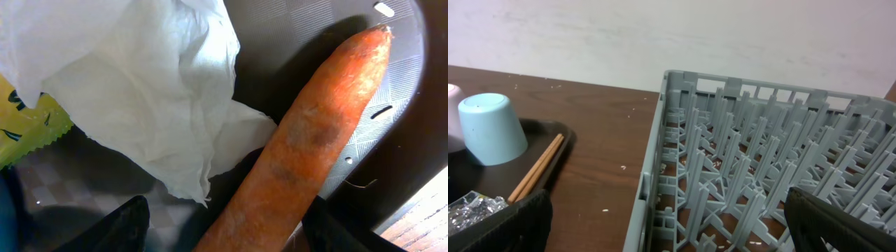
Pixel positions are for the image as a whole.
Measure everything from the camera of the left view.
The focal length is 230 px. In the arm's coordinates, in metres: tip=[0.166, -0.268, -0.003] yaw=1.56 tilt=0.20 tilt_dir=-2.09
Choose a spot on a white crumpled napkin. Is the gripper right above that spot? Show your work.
White crumpled napkin: at (140, 77)
Going straight down, the gripper lands at: (223, 206)
Gap right in the image ≈ -0.024 m
Gap up in the image ≈ 0.055 m
Image right, in the arm's axes = (cos(yaw), sin(yaw)) = (cos(1.56), sin(1.56)) = (0.011, 1.000)
Image up, in the arm's axes = (-sin(yaw), cos(yaw)) = (-1.000, 0.011)
Move = gap right × image right + gap up × image up = -0.024 × (0.011, 1.000) + 0.055 × (-1.000, 0.011) = (-0.055, -0.023) m
Goal = tip + move = (0.166, -0.268) + (-0.055, -0.023) = (0.111, -0.291) m
Length of the move = √((-0.055)² + (-0.023)²) = 0.060 m
Lined up (within 0.02 m)? 0.060 ≥ 0.02, so no
